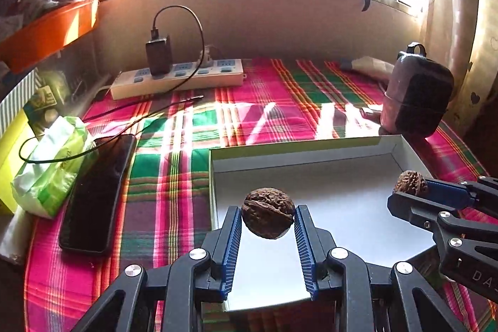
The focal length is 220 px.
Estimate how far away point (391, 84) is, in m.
0.269
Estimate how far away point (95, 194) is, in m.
0.183
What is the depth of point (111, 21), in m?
0.341
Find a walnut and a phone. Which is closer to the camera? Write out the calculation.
Walnut: at (268, 212), depth: about 11.1 cm
Phone: at (96, 192), depth: about 18.5 cm
Compare the depths: 11.1 < 18.5
Closer: walnut
